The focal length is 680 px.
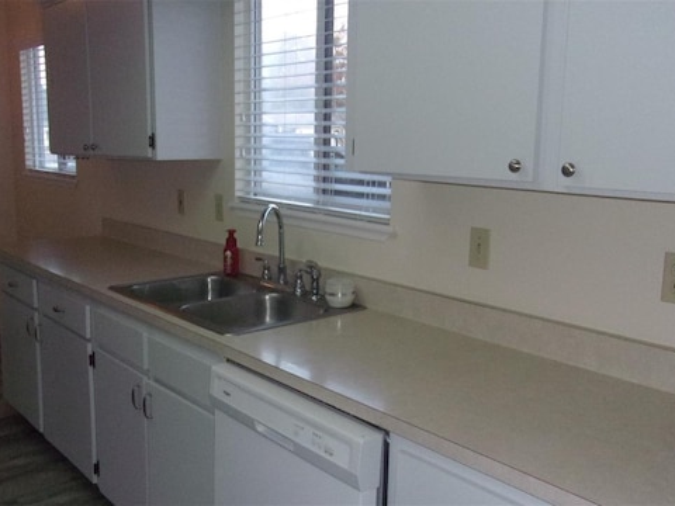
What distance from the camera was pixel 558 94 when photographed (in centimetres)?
136

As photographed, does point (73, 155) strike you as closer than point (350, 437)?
No

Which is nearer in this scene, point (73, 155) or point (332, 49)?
point (332, 49)

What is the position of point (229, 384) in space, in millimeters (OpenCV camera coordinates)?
(-281, 343, 1768)

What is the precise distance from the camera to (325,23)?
242 centimetres

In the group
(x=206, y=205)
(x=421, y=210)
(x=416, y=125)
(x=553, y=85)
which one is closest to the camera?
(x=553, y=85)

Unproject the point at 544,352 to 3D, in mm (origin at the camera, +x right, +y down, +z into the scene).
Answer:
(538, 257, 1789)

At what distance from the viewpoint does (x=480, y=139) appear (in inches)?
59.3

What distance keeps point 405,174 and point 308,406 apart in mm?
614

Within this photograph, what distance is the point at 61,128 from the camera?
3.27 metres

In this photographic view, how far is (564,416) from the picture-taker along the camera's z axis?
1.42 m

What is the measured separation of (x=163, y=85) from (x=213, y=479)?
152cm

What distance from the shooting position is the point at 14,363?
3.22 metres

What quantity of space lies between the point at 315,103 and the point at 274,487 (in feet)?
4.63

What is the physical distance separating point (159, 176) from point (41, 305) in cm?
86

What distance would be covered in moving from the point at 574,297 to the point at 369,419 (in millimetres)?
655

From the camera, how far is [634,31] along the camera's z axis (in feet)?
4.06

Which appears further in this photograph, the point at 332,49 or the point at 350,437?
the point at 332,49

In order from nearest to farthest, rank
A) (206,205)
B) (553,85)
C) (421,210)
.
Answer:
(553,85)
(421,210)
(206,205)

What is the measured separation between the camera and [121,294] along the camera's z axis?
7.80 ft

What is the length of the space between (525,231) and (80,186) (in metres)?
2.96

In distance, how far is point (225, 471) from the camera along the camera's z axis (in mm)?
1820

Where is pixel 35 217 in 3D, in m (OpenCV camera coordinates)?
(-2.07, -0.25, 4.60)
